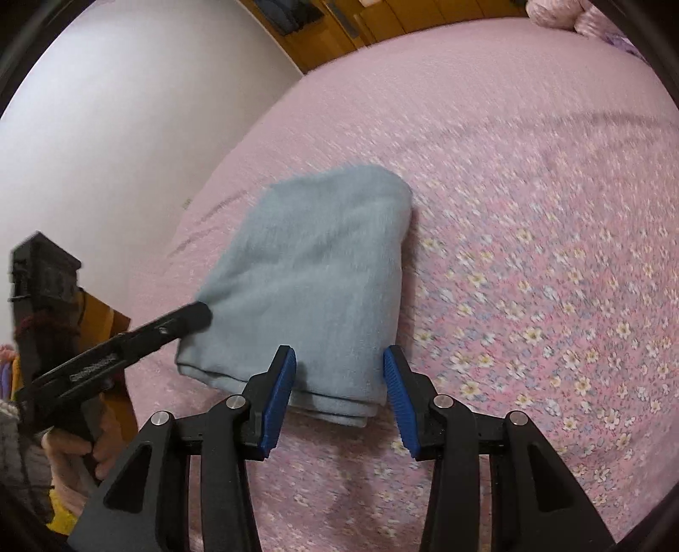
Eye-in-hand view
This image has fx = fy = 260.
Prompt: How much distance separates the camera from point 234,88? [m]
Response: Approximately 1.644 m.

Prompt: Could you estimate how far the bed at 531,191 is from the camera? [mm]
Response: 155 mm from the camera.

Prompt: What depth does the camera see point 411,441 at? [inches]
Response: Estimated at 2.8 in.

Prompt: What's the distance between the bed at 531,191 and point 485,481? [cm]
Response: Straight line: 20.4 cm.

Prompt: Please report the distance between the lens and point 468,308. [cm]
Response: The camera is 14.9 cm from point 468,308.

